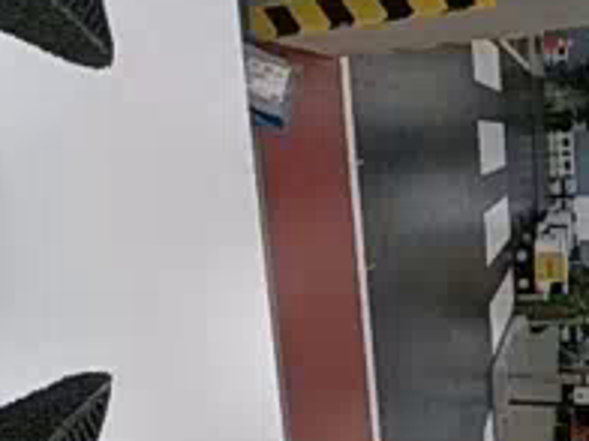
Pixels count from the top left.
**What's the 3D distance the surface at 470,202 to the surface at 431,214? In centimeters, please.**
147.2 cm

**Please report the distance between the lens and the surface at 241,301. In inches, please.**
19.0 in

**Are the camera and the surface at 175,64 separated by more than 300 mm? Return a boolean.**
True

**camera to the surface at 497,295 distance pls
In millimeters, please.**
7031 mm

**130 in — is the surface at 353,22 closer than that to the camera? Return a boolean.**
True

